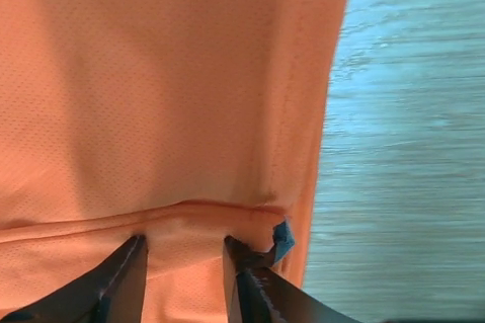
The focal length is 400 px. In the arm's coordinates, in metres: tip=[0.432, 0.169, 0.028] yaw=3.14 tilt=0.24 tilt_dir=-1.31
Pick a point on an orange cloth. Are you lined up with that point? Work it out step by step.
Orange cloth: pixel (118, 87)
Spot straight below the gripper: (183, 244)
Offset right in the image ~ -0.019 m
Offset up in the image ~ 0.059 m
Image right, in the arm's axes = (cos(yaw), sin(yaw)) = (cos(3.14), sin(3.14)) = (-1.000, 0.002)
Image up, in the arm's axes = (-sin(yaw), cos(yaw)) = (-0.002, -1.000)
Move = offset right * image right + offset up * image up = -0.019 * (-1.000, 0.002) + 0.059 * (-0.002, -1.000) = (0.019, -0.059) m
Goal = tip + move = (0.432, 0.169) + (0.019, -0.059) = (0.451, 0.110) m
Distance to move = sqrt(0.019**2 + (-0.059)**2) = 0.062 m
Lined up (within 0.02 m)? 0.062 >= 0.02, so no
